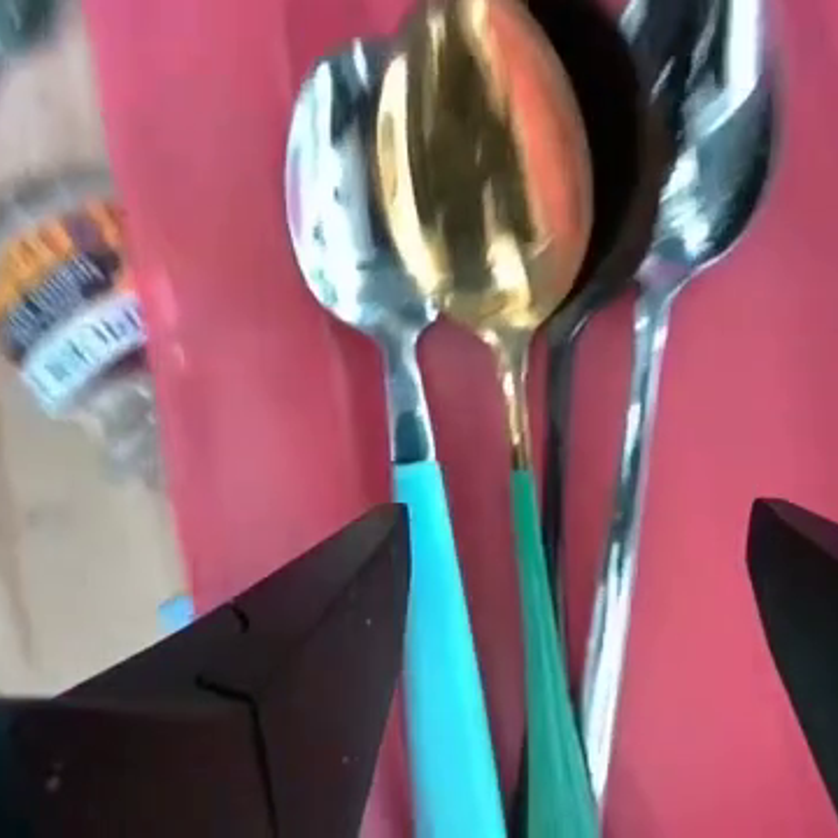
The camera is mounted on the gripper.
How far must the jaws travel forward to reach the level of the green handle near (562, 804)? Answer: Estimated 2 cm.
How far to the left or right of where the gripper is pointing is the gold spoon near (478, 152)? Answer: Probably 2 cm left.
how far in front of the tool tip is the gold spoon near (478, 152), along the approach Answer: 4 cm in the pointing direction.
